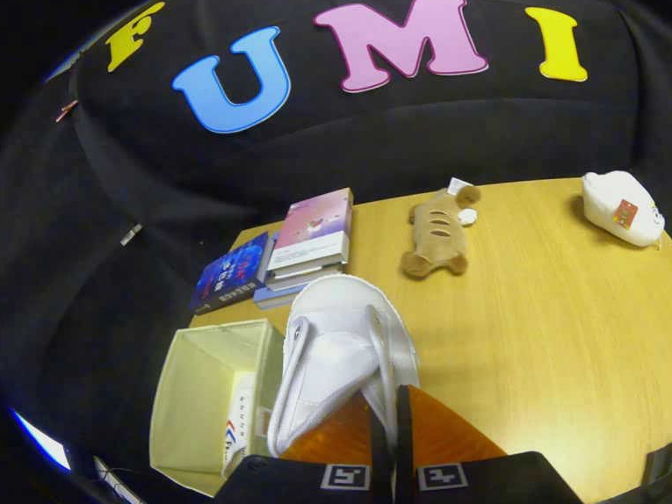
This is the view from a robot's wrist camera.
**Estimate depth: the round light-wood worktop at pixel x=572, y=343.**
Somewhere near 282 mm.

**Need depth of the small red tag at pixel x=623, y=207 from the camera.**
The small red tag at pixel x=623, y=207 sits about 289 mm away.

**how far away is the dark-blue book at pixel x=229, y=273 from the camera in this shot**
Maybe 659 mm.

